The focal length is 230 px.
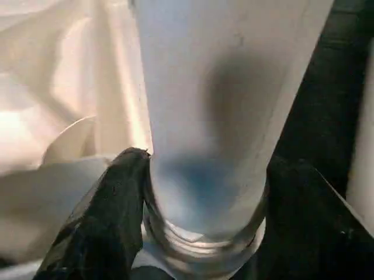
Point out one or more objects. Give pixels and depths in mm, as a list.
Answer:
- standing leg [216,104]: 49 mm

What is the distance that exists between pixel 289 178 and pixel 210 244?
0.116ft

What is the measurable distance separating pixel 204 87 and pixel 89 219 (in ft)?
0.13

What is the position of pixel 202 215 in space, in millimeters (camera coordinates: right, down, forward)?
(5, 23, 73)

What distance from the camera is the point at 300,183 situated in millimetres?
67

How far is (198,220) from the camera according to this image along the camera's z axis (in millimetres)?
75

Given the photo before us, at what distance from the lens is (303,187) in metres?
0.07

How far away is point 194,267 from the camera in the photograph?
85 mm

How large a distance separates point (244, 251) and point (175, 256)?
0.03m

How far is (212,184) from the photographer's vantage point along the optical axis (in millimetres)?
65

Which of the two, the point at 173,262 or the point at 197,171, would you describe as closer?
the point at 197,171

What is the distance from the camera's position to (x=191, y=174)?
6.4 centimetres

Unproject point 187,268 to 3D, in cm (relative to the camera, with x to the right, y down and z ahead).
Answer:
(0.0, 4.8, 8.6)

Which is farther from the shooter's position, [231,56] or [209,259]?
[209,259]

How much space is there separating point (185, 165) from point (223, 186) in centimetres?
1.2

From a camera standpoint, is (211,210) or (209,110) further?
(211,210)

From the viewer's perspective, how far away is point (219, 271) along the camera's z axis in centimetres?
8.5

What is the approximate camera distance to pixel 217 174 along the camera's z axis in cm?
6.2
